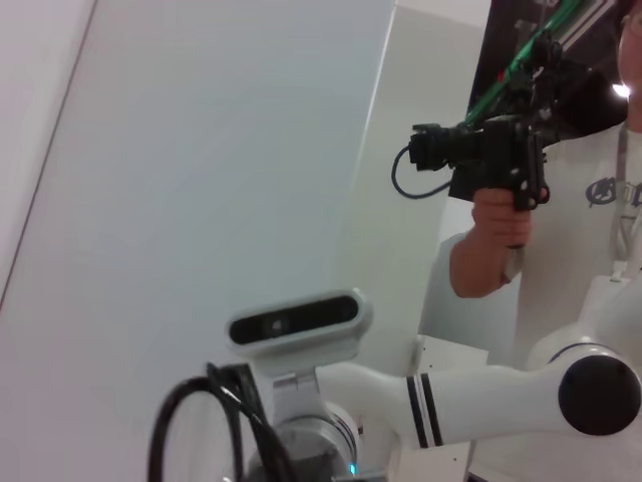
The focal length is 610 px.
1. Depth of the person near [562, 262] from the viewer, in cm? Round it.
103 cm.
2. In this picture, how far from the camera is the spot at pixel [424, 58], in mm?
2090 mm.
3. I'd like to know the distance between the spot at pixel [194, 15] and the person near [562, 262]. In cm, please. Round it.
70 cm.
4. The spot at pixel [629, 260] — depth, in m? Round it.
0.97 m.
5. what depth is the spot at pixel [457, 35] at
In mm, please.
2094 mm.
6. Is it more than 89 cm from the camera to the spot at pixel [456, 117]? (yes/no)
Yes.
